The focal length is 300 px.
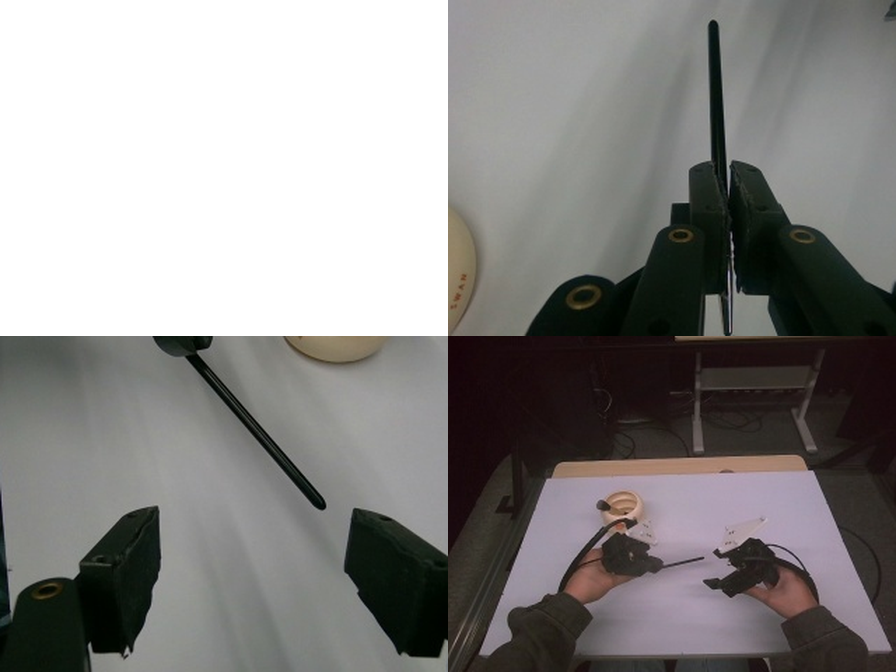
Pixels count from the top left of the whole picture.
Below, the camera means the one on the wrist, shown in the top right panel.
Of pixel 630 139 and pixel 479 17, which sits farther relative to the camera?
pixel 479 17

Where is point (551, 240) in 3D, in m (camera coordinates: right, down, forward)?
(-0.075, 0.045, 0.194)

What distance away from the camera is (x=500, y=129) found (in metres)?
0.222

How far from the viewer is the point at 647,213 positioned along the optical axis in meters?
0.194

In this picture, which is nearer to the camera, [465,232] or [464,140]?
[465,232]

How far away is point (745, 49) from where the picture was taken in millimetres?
229

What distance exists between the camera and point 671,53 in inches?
9.16

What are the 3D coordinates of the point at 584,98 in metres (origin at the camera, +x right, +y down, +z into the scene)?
(-0.063, -0.050, 0.225)

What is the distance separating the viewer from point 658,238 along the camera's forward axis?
2.87 inches

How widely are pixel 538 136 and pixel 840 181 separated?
20.8 centimetres

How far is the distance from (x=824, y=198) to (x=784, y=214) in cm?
13.2

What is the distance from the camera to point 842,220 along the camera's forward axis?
0.183 meters

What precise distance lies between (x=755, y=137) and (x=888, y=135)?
93mm

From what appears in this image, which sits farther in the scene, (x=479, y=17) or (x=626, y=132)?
(x=479, y=17)

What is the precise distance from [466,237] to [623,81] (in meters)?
0.140

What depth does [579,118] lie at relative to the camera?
0.723ft

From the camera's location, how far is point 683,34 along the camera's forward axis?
238mm
